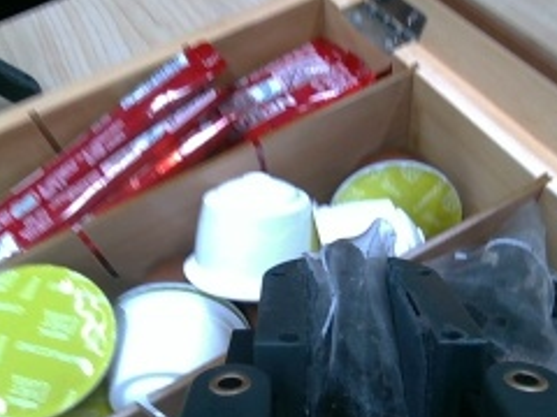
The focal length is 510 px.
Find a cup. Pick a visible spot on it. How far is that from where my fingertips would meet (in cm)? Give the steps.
Where the fingertips would meet: pixel (343, 293), depth ~ 11.2 cm
Cup: pixel (254, 235), depth ~ 16.5 cm
Forward = object depth - fingertip depth = 16.5 - 11.2 = 5.3 cm
Right of the fingertips ~ -2.5 cm
Down from the fingertips ~ -1.6 cm
Distance = sqrt(forward**2 + right**2 + down**2) = sqrt(5.3**2 + (-2.5)**2 + (-1.6)**2) = 6.1 cm
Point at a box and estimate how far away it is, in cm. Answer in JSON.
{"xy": [463, 107], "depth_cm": 18.0}
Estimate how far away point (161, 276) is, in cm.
19.2
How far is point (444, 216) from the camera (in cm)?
19.3
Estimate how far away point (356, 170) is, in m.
0.22
